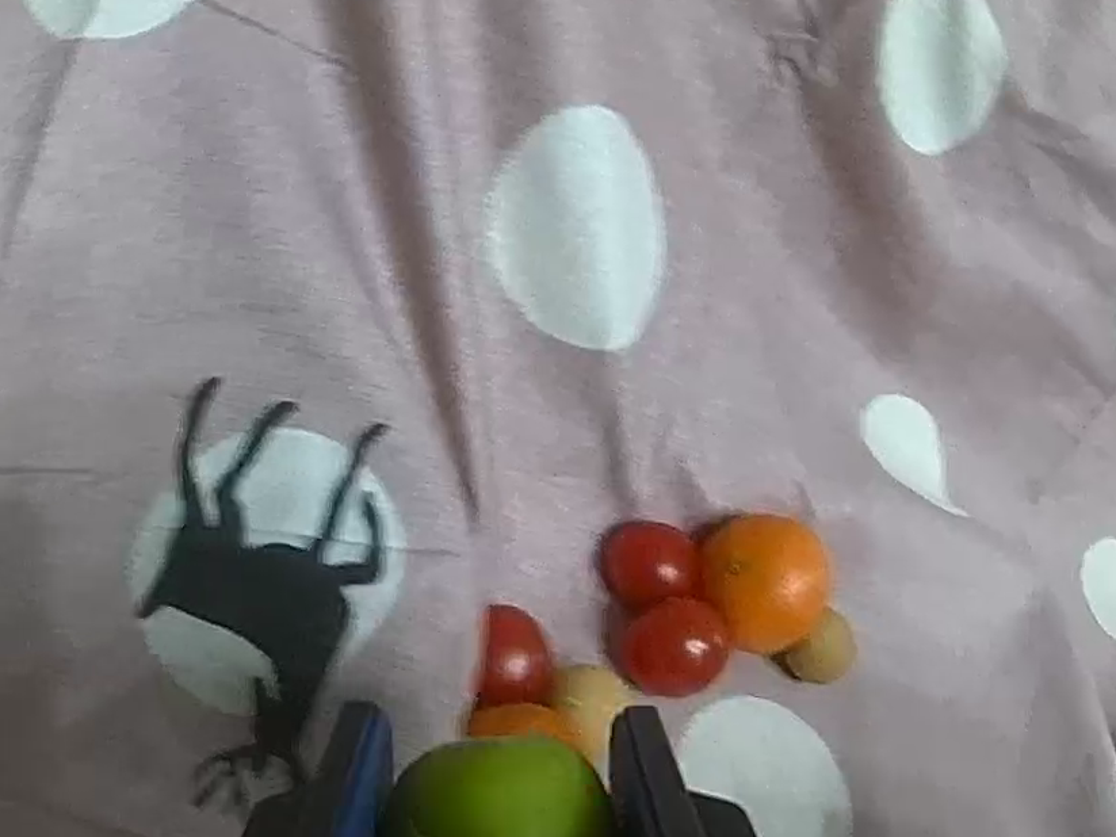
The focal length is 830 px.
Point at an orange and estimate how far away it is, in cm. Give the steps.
Pixel: (765, 568)
Edge pixels: (731, 519), (806, 637)
Span in pixels = √((806 − 731)² + (637 − 519)²) = 140 px
Real span ≈ 4.5 cm
Distance = focal length × real span ÷ span in pixels = 830 × 4.5 ÷ 140 = 26.7 cm
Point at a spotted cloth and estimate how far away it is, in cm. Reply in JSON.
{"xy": [683, 79], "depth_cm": 24.6}
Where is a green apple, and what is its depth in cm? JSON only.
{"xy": [495, 830], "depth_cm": 9.6}
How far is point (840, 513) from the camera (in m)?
0.29
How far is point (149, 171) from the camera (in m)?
0.19
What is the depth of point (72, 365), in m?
0.19
